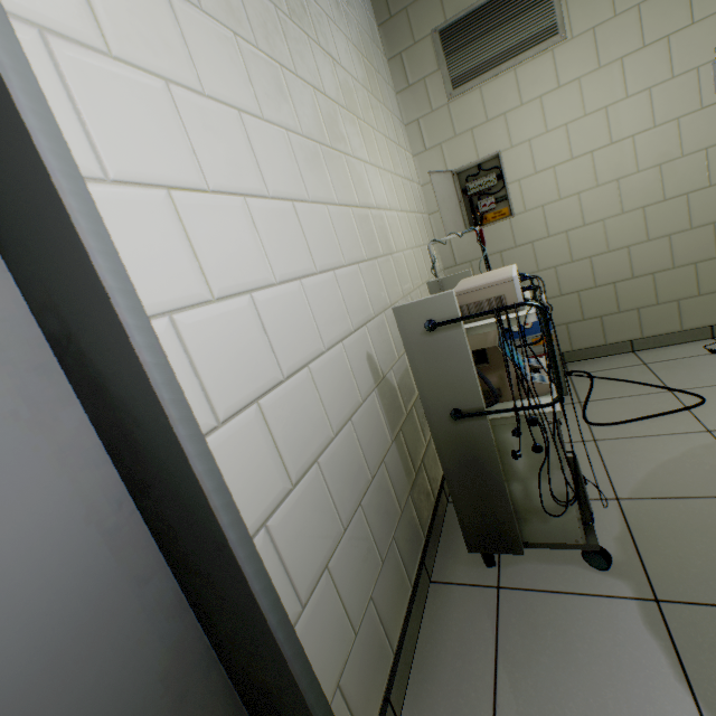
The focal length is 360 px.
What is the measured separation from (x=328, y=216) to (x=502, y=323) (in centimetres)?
78

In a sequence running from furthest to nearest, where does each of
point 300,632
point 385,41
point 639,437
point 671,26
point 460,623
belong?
point 385,41 > point 671,26 > point 639,437 > point 460,623 > point 300,632

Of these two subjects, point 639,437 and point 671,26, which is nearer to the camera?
point 639,437

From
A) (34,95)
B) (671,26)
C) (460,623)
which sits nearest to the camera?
(34,95)

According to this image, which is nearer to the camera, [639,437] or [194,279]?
[194,279]

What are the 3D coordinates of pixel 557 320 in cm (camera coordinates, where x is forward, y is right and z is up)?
(310, 173, 32)

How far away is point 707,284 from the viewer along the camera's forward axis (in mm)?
2652

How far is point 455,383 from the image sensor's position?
1.25 metres

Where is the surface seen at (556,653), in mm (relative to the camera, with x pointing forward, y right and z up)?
(1136, 630, -939)

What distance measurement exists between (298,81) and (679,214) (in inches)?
111

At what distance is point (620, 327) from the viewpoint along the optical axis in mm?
2945

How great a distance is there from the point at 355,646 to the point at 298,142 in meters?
1.64

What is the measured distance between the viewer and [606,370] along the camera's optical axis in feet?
9.16

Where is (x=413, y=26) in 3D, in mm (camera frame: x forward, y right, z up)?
(2791, 432, 2586)

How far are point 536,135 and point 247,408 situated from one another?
10.1ft

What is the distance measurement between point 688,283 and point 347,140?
2.75 m

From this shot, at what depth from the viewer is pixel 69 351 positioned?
27.5 inches

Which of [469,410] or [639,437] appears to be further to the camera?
[639,437]

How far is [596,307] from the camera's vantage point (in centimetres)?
296

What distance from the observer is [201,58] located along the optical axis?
94 cm

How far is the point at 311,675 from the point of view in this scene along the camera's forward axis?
0.84 meters

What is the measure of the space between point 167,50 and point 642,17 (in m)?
3.13

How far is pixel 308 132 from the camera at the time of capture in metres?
1.40
